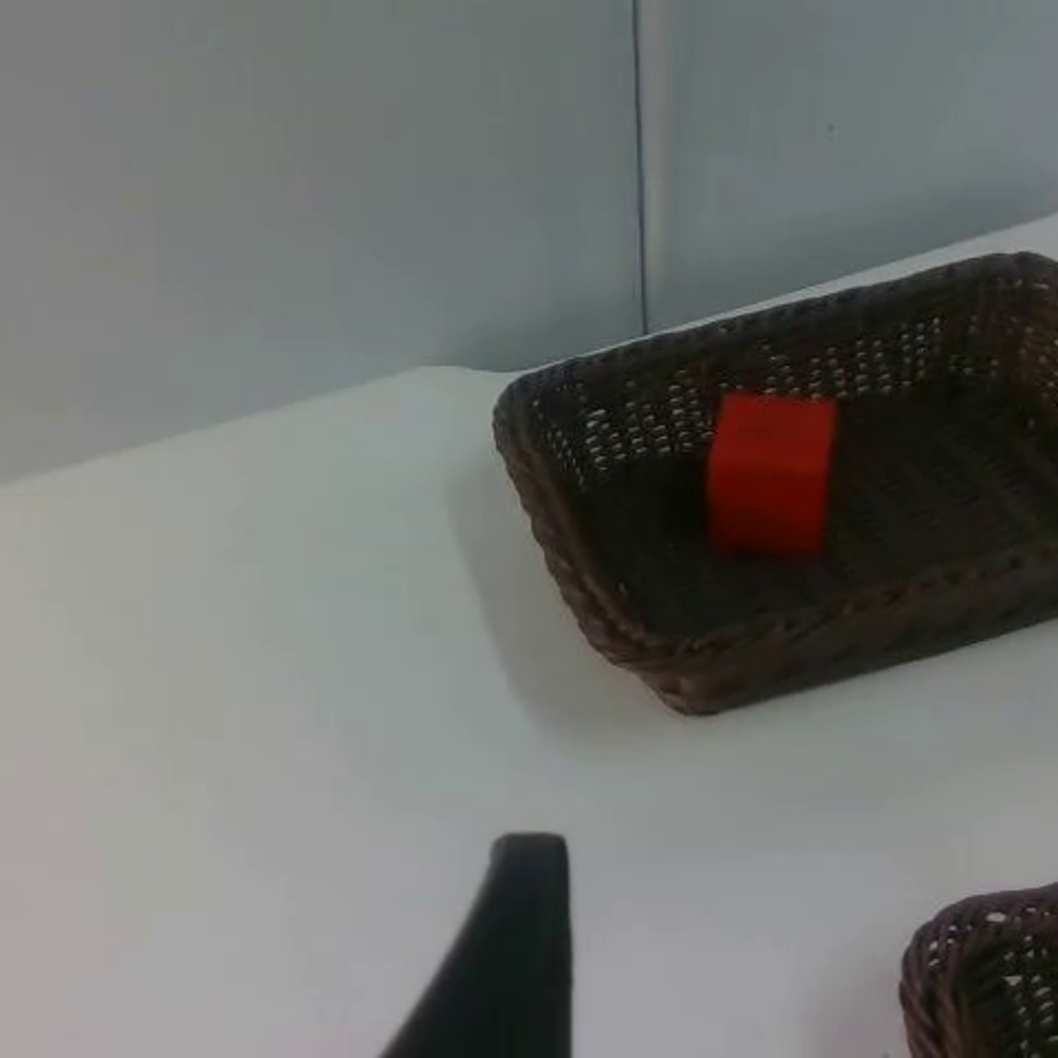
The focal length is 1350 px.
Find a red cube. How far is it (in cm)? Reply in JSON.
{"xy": [768, 461], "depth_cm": 56.4}
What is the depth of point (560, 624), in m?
0.60
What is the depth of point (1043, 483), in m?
0.62
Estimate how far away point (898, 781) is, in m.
0.53
